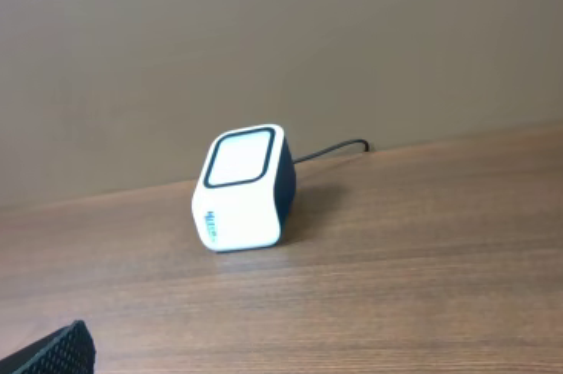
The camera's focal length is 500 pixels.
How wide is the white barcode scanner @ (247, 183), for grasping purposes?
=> about 4.2 in
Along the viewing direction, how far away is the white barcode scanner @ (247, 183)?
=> about 19.4 in
